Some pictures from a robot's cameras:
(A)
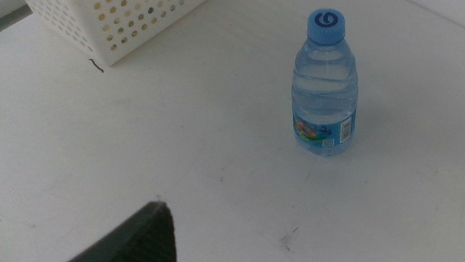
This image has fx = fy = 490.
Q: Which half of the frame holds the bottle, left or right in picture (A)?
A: right
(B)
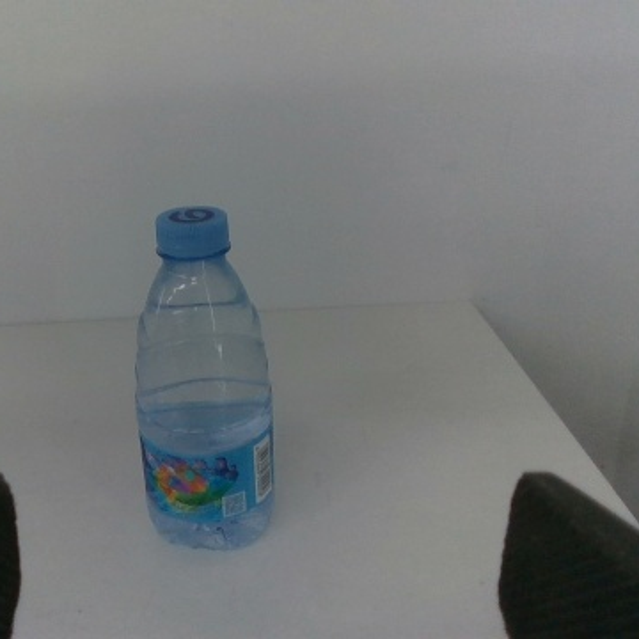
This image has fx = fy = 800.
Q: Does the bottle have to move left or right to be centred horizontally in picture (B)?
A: right
